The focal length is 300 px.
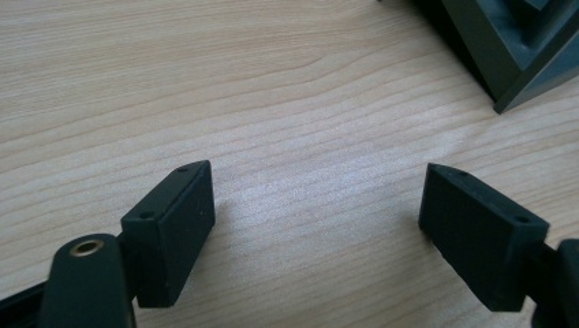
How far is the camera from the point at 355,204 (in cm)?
10.9

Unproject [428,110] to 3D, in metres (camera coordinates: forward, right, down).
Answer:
(0.130, 0.062, -0.024)

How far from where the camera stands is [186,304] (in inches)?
3.62

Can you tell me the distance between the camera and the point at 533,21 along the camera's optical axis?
117 mm

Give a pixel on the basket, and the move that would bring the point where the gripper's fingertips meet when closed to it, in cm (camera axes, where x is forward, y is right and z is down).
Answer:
(510, 51), offset (0.6, 7.9, -5.2)

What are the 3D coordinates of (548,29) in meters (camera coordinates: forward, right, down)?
(0.115, 0.102, -0.052)

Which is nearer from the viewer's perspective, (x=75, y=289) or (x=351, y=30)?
(x=75, y=289)

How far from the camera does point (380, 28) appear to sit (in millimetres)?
156

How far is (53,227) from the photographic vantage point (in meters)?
0.10

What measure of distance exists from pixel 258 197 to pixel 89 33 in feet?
0.42

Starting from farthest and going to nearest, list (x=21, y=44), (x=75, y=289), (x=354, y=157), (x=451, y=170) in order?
(x=21, y=44) > (x=354, y=157) > (x=451, y=170) > (x=75, y=289)

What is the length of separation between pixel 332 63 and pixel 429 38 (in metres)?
0.06

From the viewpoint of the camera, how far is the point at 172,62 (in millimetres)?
143

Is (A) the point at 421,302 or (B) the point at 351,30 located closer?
(A) the point at 421,302

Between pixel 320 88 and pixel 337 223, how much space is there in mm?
64

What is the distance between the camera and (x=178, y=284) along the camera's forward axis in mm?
68

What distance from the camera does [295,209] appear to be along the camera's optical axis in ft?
0.35

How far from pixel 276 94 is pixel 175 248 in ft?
0.28
